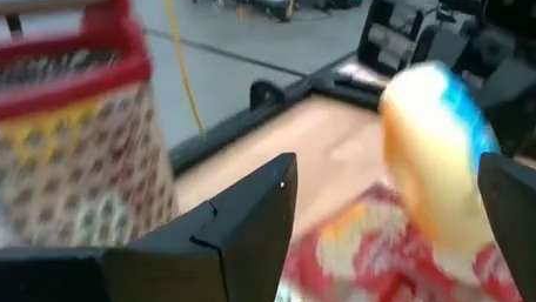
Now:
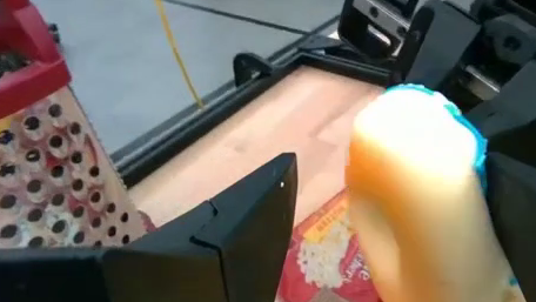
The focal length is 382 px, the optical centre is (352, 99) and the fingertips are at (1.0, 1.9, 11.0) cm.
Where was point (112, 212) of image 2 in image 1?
[150, 202]
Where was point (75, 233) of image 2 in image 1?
[120, 217]
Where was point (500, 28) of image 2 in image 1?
[483, 41]
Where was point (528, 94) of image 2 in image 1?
[507, 78]
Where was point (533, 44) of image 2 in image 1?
[508, 49]
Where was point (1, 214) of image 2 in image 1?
[66, 193]
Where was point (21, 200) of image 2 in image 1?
[83, 182]
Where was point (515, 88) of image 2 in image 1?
[498, 74]
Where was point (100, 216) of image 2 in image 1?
[142, 203]
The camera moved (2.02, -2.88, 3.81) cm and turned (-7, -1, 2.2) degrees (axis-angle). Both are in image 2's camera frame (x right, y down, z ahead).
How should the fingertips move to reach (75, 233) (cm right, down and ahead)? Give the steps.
Same point in image 1: (120, 217)
Lens distortion: small
Corrected for the turn = (120, 217) rotated by (7, 1, -2.2) degrees = (140, 175)
Disparity in x = 140 - 75 = 65 px
Pixels from centre = 140 - 352 = -212 px
Depth = (focal length × move right - pixels from centre × move ahead) / disparity = (382 × 2.02 - (-212) × 3.81) / 65 = (771.64 - (-807.72)) / 65 = 1579.36 / 65 = 24.3 cm
Right of the camera ≈ -17.8 cm
Down from the camera ≈ 8.7 cm
From the fingertips = (right, down, depth) - fingertips = (-17.8, 8.7, 24.3) - (1.0, 1.9, 11.0) = (-18.8, 6.8, 13.3) cm
Between the fingers? no
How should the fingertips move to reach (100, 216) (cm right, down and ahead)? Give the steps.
Same point in image 1: (142, 203)
Lens distortion: small
Corrected for the turn = (142, 203) rotated by (7, 1, -2.2) degrees = (159, 161)
Disparity in x = 159 - 100 = 59 px
Pixels from centre = 159 - 352 = -193 px
Depth = (focal length × move right - pixels from centre × move ahead) / disparity = (382 × 2.02 - (-193) × 3.81) / 59 = (771.64 - (-735.33)) / 59 = 1506.97 / 59 = 25.5 cm
Right of the camera ≈ -17.0 cm
Down from the camera ≈ 8.0 cm
From the fingertips = (right, down, depth) - fingertips = (-17.0, 8.0, 25.5) - (1.0, 1.9, 11.0) = (-18.0, 6.1, 14.5) cm
Between the fingers? no
